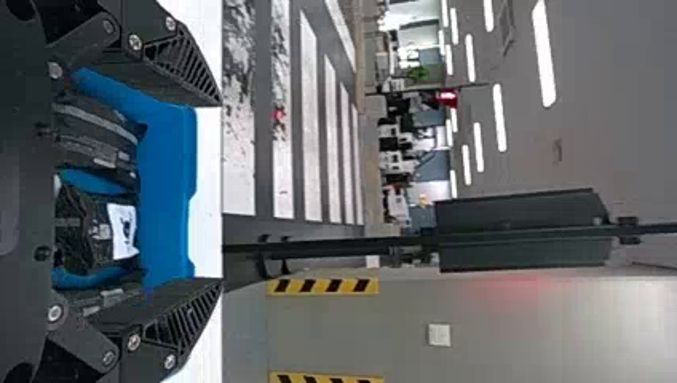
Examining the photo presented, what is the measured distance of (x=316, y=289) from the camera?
236.2cm

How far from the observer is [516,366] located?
204.5 centimetres

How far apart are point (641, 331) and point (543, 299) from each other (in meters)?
0.510

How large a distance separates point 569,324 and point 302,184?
2333 mm

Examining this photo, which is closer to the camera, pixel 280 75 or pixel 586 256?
pixel 586 256

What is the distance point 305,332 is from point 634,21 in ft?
10.837

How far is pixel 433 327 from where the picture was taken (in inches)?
85.49

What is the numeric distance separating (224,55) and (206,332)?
196.2 cm

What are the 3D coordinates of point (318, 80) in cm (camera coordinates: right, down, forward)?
(-29.6, -131.4, 414.7)

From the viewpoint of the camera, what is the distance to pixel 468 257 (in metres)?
1.545

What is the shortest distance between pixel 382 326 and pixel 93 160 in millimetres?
2174

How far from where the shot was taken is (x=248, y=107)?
238.6 cm

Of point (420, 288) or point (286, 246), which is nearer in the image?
point (286, 246)

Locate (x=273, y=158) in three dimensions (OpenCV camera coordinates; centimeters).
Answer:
(-54.9, -24.9, 274.6)

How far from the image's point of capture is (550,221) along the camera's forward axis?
56.89 inches

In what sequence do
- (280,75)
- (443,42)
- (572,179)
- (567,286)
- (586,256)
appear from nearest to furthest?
(586,256) < (567,286) < (280,75) < (572,179) < (443,42)

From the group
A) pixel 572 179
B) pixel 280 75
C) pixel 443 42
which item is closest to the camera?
pixel 280 75

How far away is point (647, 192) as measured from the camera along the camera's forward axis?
2467 millimetres

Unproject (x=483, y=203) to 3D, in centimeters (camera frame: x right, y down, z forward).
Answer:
(63.7, 6.1, 157.8)

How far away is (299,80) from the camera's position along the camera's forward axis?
348.7 centimetres

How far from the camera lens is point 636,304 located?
1.952 metres

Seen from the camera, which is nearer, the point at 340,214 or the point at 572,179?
the point at 572,179

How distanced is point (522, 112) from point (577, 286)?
3.152 metres
